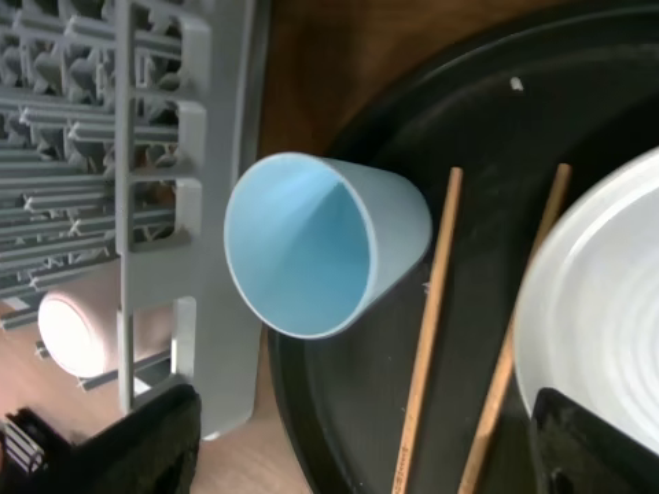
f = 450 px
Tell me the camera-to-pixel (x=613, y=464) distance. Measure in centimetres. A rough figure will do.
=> 6 centimetres
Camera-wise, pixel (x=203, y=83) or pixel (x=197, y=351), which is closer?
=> pixel (x=203, y=83)
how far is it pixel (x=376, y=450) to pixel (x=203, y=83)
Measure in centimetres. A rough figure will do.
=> 24 centimetres
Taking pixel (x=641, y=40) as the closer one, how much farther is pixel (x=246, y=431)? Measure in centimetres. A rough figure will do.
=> 20 centimetres
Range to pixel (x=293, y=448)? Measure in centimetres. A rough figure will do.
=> 31 centimetres
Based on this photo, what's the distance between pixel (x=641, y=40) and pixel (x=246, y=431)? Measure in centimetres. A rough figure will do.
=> 36 centimetres
